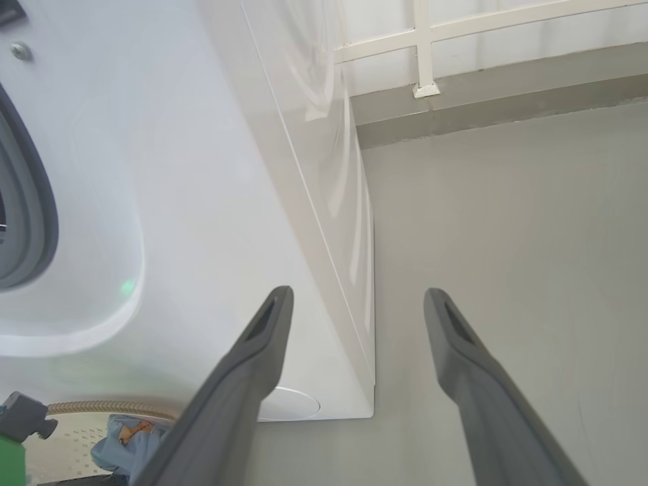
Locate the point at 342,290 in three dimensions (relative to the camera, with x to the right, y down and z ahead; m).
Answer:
(0.017, 0.042, 0.288)

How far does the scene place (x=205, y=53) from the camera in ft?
0.427

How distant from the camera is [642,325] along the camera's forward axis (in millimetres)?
368

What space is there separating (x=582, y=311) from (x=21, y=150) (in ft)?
1.888

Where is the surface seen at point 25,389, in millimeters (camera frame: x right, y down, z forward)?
(-342, 169, 386)

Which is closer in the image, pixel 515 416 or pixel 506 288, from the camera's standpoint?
pixel 515 416

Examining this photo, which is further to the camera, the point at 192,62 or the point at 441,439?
the point at 441,439

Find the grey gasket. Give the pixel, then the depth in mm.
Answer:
(30, 202), 213 mm

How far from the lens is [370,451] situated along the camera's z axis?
36.4 cm

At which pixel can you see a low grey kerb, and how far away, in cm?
[557,88], 71.4 cm

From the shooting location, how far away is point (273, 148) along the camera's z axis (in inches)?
6.80

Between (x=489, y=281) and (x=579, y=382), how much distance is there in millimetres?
177

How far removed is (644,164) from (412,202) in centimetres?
45.6

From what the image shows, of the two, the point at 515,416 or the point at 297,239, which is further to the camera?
the point at 297,239

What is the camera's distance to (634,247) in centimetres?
45.4

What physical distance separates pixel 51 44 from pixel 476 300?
50.4 cm

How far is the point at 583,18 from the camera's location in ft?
2.398

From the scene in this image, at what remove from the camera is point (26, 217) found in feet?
0.725

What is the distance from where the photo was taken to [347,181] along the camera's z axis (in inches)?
15.36
